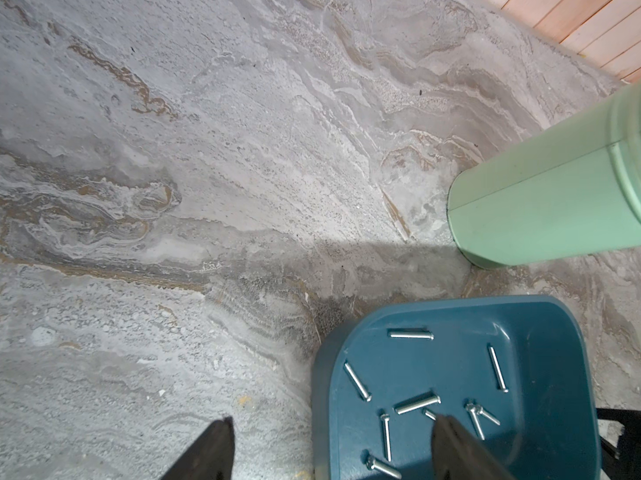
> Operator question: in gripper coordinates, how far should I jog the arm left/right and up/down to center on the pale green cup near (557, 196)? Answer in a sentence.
The alignment correction needed for the pale green cup near (557, 196) in the gripper's frame is 156 millimetres right and 33 millimetres up.
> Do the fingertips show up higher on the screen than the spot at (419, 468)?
Yes.
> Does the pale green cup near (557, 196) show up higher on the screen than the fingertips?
Yes.
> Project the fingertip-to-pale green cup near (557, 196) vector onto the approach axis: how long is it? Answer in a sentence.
Depth-wise, along the approach, the pale green cup near (557, 196) lies in front of the fingers by 139 millimetres.
